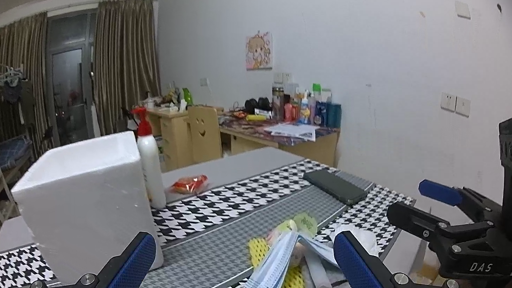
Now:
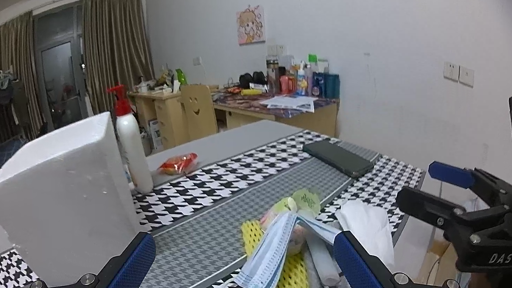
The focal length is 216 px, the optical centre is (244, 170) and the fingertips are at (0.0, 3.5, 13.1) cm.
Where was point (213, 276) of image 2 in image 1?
[223, 283]
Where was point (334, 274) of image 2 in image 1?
[327, 283]
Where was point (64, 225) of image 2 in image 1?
[93, 232]
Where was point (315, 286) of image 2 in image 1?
out of view
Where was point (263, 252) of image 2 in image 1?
[269, 263]
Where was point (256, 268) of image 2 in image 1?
[263, 276]
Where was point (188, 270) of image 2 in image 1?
[201, 277]
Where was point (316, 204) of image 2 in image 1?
[314, 226]
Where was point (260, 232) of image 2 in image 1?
[266, 248]
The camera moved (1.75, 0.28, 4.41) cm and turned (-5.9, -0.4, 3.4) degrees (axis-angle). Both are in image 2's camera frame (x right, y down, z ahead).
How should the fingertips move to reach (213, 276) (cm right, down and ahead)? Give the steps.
Same point in image 1: (223, 283)
Lens distortion: too large to triangulate
Depth ~ 21.1 cm
Right of the camera ~ -3.3 cm
Down from the camera ~ 11.4 cm
Offset = (right, down, depth) - fingertips = (-3.3, 11.4, 21.1) - (0.0, 3.5, 13.1) = (-3.3, 7.9, 8.0) cm
If I closed now, would that point be between the fingertips? no
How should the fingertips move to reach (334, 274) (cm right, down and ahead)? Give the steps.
Same point in image 1: (327, 283)
Lens distortion: too large to triangulate
Depth ~ 16.7 cm
Right of the camera ~ 8.2 cm
Down from the camera ~ 9.4 cm
Offset = (right, down, depth) - fingertips = (8.2, 9.4, 16.7) - (0.0, 3.5, 13.1) = (8.2, 5.9, 3.6) cm
If I closed now, would that point be between the fingertips? no
